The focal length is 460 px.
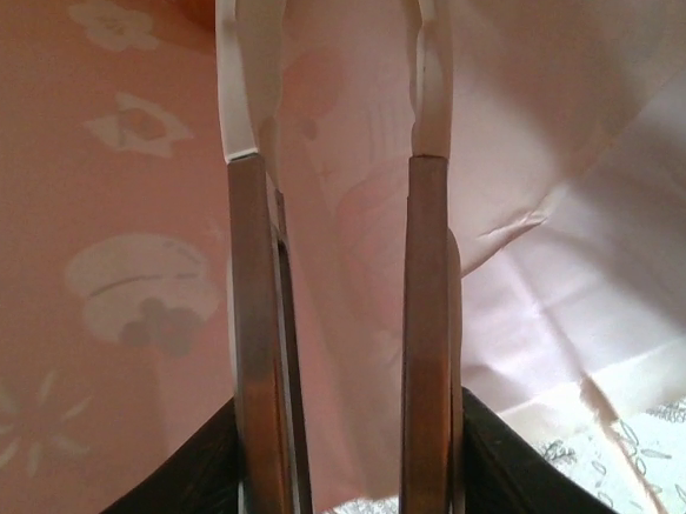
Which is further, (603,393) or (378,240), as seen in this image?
(378,240)

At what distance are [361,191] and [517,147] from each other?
3.07 inches

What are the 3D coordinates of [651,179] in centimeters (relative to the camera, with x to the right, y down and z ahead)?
(9.9, -2.5, 14.6)

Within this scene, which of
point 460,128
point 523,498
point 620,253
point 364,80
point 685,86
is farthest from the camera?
point 364,80

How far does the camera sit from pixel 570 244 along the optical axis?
169 millimetres

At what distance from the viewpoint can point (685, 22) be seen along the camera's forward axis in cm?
13.0

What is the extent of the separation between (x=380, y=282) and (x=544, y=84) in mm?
116

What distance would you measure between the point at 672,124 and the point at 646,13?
34 mm

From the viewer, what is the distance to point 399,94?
198mm

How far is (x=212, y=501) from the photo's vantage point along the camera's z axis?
0.06 m

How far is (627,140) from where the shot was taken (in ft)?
0.48

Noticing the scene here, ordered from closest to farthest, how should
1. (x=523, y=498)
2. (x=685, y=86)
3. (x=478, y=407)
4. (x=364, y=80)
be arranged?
(x=523, y=498) → (x=478, y=407) → (x=685, y=86) → (x=364, y=80)

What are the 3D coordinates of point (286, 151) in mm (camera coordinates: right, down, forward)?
(-30, -55, 240)

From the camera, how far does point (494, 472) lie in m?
0.06

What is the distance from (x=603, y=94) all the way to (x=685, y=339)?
0.09 metres

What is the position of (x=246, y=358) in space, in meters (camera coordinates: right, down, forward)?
(-0.017, 0.018, 0.080)

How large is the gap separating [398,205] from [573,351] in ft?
0.32

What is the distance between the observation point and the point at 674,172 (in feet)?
0.47

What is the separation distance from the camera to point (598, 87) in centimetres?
14.9

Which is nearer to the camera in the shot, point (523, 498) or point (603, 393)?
point (523, 498)

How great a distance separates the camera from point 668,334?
6.13 inches

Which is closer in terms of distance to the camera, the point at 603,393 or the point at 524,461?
the point at 524,461

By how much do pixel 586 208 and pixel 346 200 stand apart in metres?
0.11
